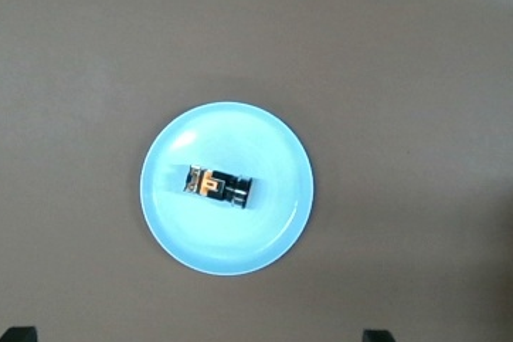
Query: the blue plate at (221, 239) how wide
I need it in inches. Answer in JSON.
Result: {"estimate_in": 7.3}
